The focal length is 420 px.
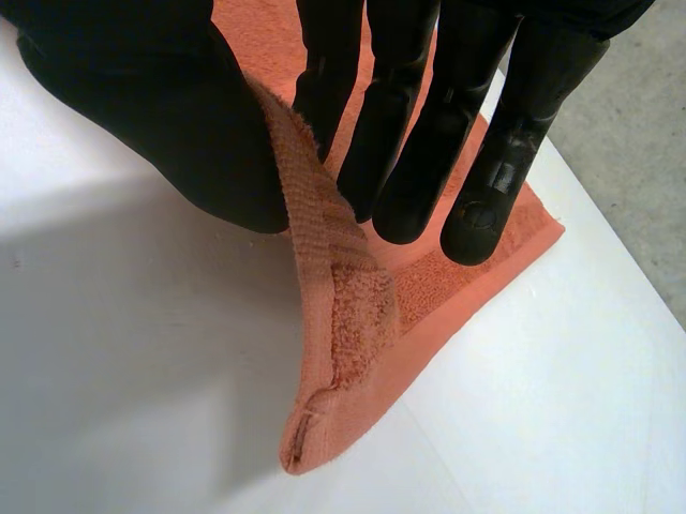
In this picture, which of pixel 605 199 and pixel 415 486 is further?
pixel 605 199

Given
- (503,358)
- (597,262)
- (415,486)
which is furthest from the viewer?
(597,262)

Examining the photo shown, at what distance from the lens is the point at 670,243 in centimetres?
56.1

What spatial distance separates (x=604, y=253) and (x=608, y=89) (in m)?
0.218

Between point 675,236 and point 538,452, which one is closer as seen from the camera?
point 538,452

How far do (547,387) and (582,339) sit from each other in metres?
0.092

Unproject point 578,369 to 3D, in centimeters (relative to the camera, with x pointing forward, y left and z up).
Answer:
(33.8, -19.3, -9.4)

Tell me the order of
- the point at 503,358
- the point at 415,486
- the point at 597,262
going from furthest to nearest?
1. the point at 597,262
2. the point at 503,358
3. the point at 415,486

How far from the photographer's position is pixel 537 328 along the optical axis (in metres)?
0.331

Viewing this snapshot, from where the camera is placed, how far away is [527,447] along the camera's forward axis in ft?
0.861

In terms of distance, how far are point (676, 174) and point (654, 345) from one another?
0.752 feet

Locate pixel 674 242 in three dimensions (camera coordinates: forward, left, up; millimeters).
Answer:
(558, -448, 15)

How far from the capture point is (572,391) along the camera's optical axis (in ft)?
1.047

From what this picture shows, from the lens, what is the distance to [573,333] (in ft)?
1.191

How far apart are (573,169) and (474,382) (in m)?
0.465

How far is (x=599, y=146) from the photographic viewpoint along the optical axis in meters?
0.573

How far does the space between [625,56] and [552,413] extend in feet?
1.576

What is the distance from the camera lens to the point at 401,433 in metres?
0.213

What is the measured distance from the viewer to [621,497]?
29.0cm

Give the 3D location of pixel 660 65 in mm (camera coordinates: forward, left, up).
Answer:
(511, -393, 230)

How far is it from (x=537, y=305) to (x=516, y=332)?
50mm

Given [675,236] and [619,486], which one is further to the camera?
[675,236]

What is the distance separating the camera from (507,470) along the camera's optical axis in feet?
0.797
